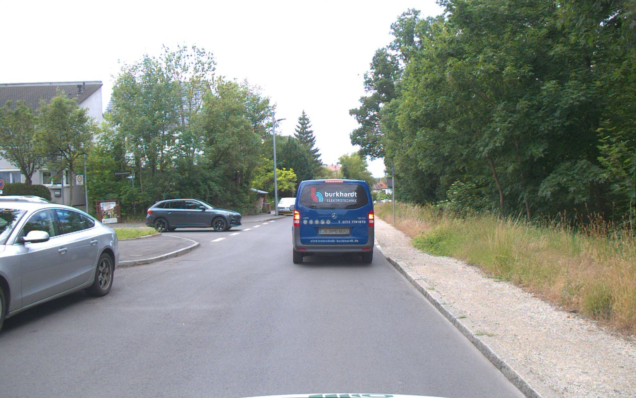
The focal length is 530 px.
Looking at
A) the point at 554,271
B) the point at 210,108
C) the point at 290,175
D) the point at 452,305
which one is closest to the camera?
the point at 452,305

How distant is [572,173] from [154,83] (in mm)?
24596

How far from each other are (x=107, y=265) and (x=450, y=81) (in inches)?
534

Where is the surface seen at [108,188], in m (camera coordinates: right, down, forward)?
(-13.06, -0.43, 32.45)

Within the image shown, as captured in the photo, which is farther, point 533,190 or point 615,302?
point 533,190

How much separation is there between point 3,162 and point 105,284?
32.9 metres

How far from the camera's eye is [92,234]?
311 inches

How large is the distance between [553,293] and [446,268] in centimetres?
329

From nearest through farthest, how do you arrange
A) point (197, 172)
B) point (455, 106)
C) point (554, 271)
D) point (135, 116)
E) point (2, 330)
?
point (2, 330) < point (554, 271) < point (455, 106) < point (135, 116) < point (197, 172)

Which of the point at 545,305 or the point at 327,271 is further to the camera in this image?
the point at 327,271

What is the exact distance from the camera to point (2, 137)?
105ft

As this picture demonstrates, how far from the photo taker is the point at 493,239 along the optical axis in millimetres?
11768

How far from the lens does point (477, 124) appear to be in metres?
19.4

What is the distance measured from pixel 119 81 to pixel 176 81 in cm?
441

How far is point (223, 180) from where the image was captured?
125ft

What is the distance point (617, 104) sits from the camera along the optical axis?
1688 centimetres

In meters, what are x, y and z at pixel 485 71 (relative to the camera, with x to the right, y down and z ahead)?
(5.20, -3.79, 17.17)

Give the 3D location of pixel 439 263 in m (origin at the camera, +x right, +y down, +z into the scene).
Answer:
(2.46, 1.37, 11.28)

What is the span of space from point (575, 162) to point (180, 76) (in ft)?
81.7

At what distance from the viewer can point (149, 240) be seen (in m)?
19.0

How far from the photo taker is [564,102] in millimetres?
16297

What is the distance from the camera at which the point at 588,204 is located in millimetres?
18611

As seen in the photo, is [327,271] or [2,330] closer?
[2,330]
